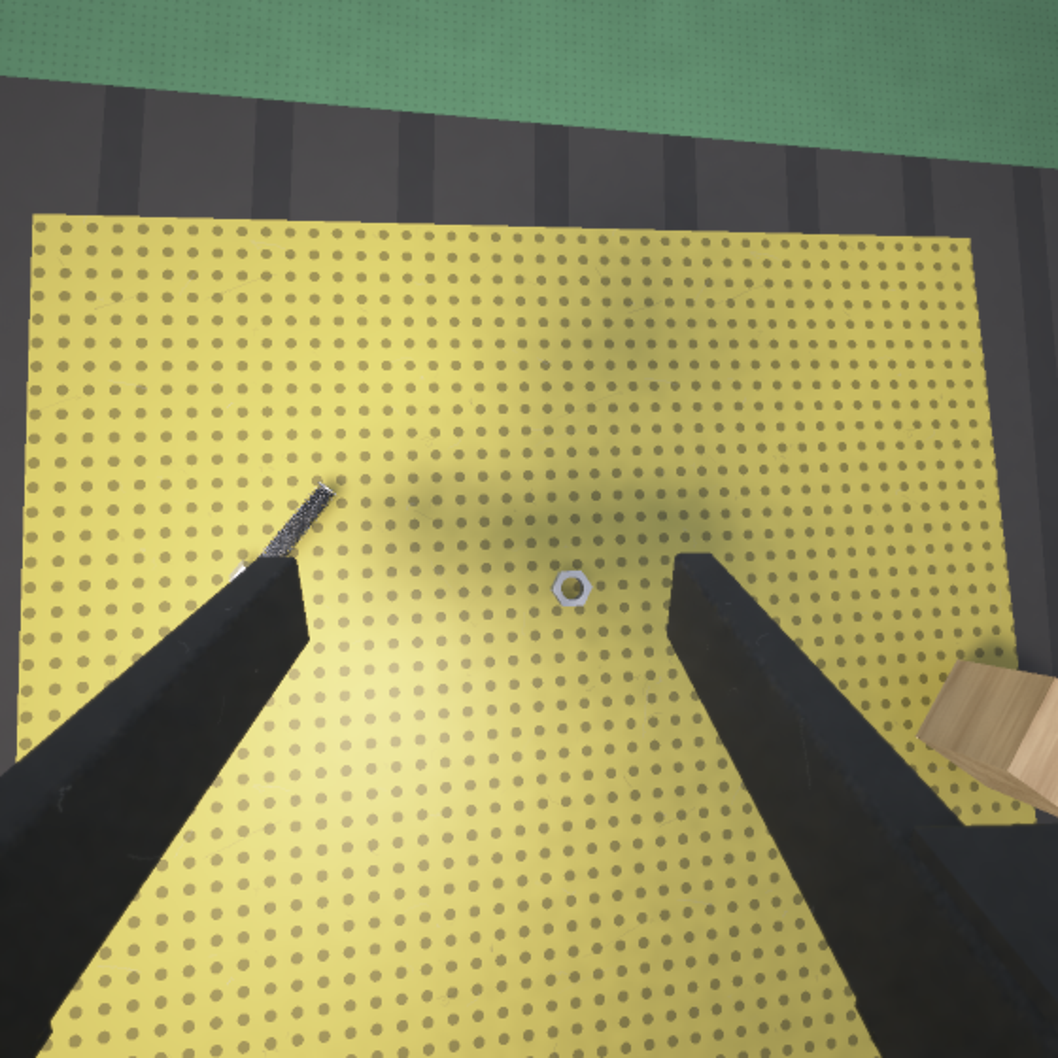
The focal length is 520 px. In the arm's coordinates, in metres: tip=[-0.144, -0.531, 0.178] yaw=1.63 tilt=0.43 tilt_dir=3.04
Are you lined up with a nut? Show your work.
Nut: pixel (582, 588)
Going straight down, the gripper lands at: (483, 585)
Offset right in the image ≈ 0.036 m
Offset up in the image ≈ -0.002 m
Image right, in the arm's axes = (cos(yaw), sin(yaw)) = (cos(1.63), sin(1.63)) = (-0.059, 0.998)
Image up, in the arm's axes = (-sin(yaw), cos(yaw)) = (-0.998, -0.059)
Move = offset right × image right + offset up × image up = 0.036 × (-0.059, 0.998) + (-0.002) × (-0.998, -0.059) = (0.000, 0.036) m
Target = tip + move = (-0.144, -0.531) + (0.000, 0.036) = (-0.144, -0.495) m
Length of the move = √(0.000² + 0.036²) = 0.036 m
Lined up (within 0.02 m)? 0.036 ≥ 0.02, so no
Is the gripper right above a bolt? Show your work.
Bolt: pixel (293, 526)
Going straight down, the gripper lands at: (483, 585)
Offset right in the image ≈ -0.066 m
Offset up in the image ≈ 0.021 m
Image right, in the arm's axes = (cos(yaw), sin(yaw)) = (cos(1.63), sin(1.63)) = (-0.059, 0.998)
Image up, in the arm's axes = (-sin(yaw), cos(yaw)) = (-0.998, -0.059)
Move = offset right × image right + offset up × image up = -0.066 × (-0.059, 0.998) + 0.021 × (-0.998, -0.059) = (-0.017, -0.067) m
Target = tip + move = (-0.144, -0.531) + (-0.017, -0.067) = (-0.161, -0.598) m
Length of the move = √((-0.017)² + (-0.067)²) = 0.069 m
Lined up (within 0.02 m)? 0.069 ≥ 0.02, so no
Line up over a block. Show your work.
Block: pixel (1000, 730)
Going straight down, the gripper lands at: (483, 585)
Offset right in the image ≈ 0.177 m
Offset up in the image ≈ -0.052 m
Image right, in the arm's axes = (cos(yaw), sin(yaw)) = (cos(1.63), sin(1.63)) = (-0.059, 0.998)
Image up, in the arm's axes = (-sin(yaw), cos(yaw)) = (-0.998, -0.059)
Move = offset right × image right + offset up × image up = 0.177 × (-0.059, 0.998) + (-0.052) × (-0.998, -0.059) = (0.041, 0.180) m
Target = tip + move = (-0.144, -0.531) + (0.041, 0.180) = (-0.103, -0.351) m
Length of the move = √(0.041² + 0.180²) = 0.185 m
Lined up already (within 0.02 m)? 0.185 ≥ 0.02, so no
